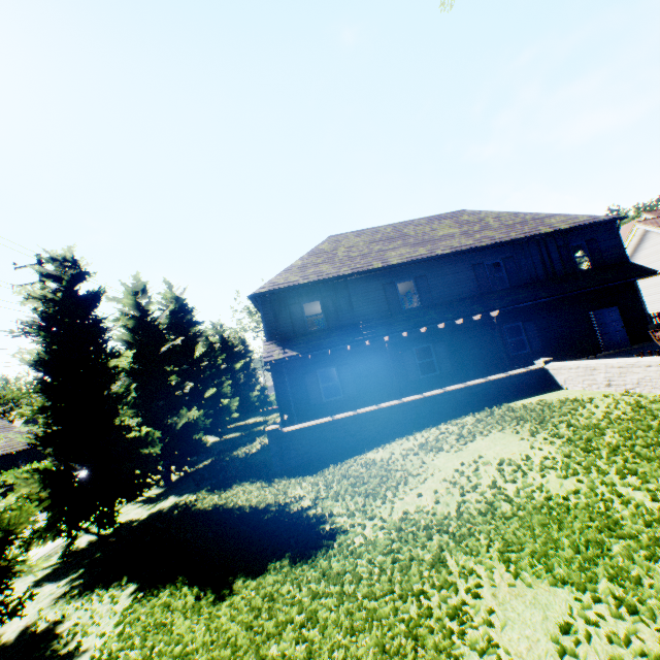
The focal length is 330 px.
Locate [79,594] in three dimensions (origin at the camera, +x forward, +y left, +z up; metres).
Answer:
(7.73, 5.86, -6.20)

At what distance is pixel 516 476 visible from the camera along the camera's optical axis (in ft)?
19.0

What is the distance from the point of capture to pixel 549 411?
878 centimetres

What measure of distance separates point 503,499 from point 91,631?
7.75 meters

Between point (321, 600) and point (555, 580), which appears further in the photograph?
point (321, 600)

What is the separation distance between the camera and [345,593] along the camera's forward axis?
4.29 m

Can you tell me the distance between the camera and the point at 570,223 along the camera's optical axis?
18500mm

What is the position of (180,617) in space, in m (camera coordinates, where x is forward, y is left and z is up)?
(5.25, 2.37, -4.57)

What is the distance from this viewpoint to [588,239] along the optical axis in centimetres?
1827

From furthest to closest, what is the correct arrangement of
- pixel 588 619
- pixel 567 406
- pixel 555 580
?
pixel 567 406, pixel 555 580, pixel 588 619

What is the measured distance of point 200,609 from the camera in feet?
17.3

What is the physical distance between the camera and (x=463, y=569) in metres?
4.01

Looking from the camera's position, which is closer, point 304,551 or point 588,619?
point 588,619

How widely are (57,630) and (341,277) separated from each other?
14596mm

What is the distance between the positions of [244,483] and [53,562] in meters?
6.29

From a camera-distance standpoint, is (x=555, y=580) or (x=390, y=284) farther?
(x=390, y=284)

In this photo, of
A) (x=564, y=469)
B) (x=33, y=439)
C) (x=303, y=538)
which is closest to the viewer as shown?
(x=564, y=469)

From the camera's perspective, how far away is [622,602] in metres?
2.95

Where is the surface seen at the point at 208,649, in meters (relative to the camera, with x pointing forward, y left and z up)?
(4.23, 1.55, -4.10)

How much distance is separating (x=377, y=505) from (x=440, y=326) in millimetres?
8922

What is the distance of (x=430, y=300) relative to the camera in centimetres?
1719

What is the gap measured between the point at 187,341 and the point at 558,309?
22.3 metres

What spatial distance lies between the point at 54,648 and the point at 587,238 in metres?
25.3
